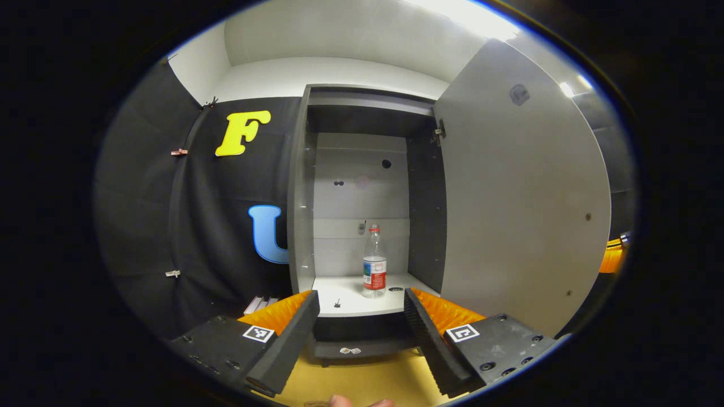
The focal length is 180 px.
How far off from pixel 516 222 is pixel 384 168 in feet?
1.743

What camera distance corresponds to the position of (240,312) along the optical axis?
2.140 feet

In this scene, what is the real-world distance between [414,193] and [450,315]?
0.570m

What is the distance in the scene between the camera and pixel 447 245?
402 millimetres

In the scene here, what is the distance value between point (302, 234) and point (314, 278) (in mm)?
280

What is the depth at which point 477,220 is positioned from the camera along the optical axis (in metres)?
0.307

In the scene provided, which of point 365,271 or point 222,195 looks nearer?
point 365,271

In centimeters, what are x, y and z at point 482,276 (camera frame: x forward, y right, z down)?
(26.9, 23.8, 15.6)

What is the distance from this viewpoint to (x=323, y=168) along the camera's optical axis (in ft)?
2.109

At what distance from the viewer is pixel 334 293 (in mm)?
470

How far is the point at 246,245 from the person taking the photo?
2.326 ft

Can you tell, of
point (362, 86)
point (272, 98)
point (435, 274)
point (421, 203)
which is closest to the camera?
point (362, 86)

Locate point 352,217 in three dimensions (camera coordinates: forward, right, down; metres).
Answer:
(0.638, -0.028, 0.047)

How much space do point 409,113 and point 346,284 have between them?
0.632m

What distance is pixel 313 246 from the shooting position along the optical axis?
0.584 meters

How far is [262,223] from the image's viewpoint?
0.736 meters

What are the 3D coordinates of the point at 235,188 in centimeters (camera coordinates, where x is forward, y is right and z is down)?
(71.6, -59.8, -9.6)

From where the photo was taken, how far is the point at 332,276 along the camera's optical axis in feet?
2.016

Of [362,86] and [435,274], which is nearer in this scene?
[362,86]

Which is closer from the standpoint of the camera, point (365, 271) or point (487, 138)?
point (487, 138)

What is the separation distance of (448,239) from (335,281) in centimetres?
40.4

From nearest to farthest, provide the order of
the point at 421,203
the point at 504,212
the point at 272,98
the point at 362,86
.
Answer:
the point at 504,212 < the point at 362,86 < the point at 421,203 < the point at 272,98

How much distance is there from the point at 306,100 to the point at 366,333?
0.811 m
